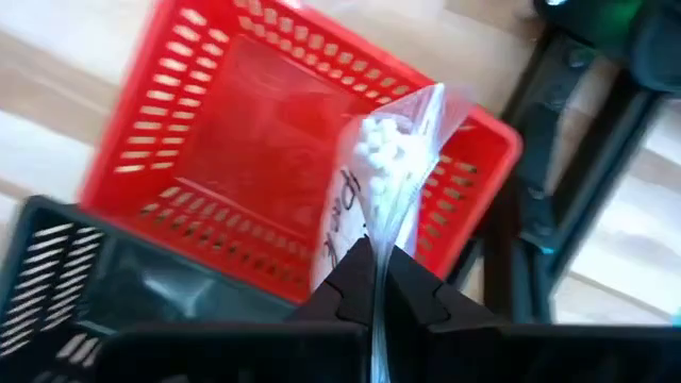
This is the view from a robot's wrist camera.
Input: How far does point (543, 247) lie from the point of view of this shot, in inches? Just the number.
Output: 5.8
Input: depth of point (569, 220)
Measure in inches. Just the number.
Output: 7.8
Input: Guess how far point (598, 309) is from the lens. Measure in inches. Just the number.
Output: 9.3
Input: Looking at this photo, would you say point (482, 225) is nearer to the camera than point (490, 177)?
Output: no
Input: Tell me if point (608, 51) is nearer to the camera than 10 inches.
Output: yes
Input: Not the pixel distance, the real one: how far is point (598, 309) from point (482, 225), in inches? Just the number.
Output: 5.5
